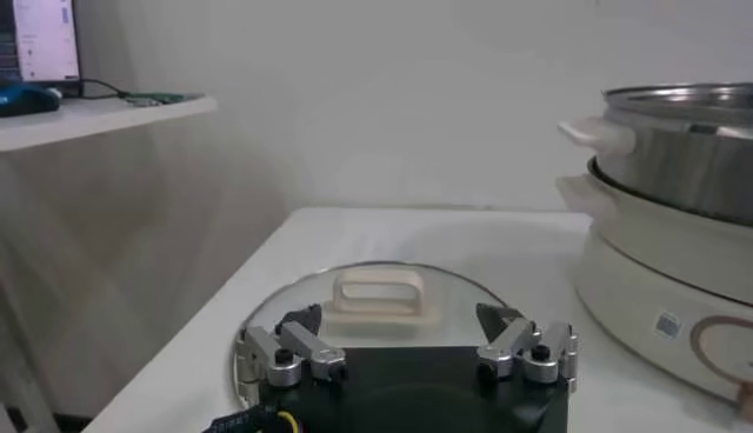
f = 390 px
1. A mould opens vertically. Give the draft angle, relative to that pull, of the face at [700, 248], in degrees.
4
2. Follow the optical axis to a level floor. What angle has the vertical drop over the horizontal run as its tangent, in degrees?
22
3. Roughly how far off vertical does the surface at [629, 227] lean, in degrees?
9
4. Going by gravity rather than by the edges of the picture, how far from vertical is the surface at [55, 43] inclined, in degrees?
17
